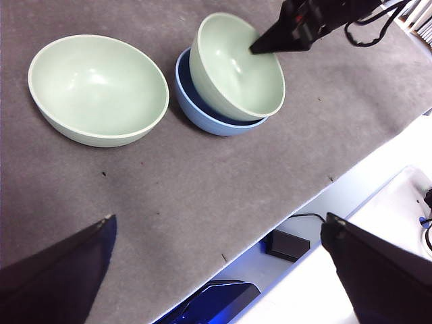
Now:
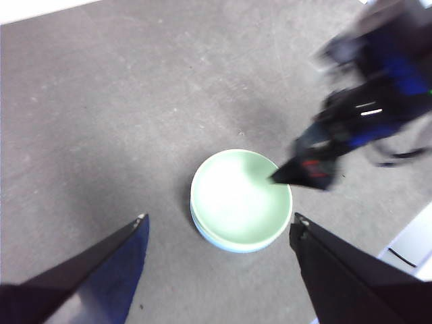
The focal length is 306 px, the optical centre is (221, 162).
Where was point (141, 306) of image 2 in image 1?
[104, 173]
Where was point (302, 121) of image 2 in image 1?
hidden
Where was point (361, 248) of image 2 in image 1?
[331, 161]
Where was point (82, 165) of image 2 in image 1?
[39, 18]
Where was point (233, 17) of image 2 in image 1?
out of view
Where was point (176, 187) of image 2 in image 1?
hidden
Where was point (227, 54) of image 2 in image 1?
out of view
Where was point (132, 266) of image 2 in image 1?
on the gripper
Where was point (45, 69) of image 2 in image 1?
out of view
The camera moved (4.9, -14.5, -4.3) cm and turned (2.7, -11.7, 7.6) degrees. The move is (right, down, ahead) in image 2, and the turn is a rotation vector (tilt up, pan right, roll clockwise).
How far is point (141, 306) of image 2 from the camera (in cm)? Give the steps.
In image 1: (104, 173)
Lens distortion: small
Without the rotation = (104, 173) rotated by (-2.7, 11.7, -7.6) degrees = (174, 197)
Parallax in y = 197 - 306 = -109 px
Pixels from centre = 197 - 162 = 35 px
Depth = (focal length * move down - pixels from centre * move ahead) / parallax = (306 * (-14.5) - 35 * (-4.3)) / (-109) = (-4437 - (-150.5)) / (-109) = -4286.5 / (-109) = 39.3 cm
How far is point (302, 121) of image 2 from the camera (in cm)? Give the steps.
In image 1: hidden, so can't triangulate
Estimated depth ≈ 61.7 cm
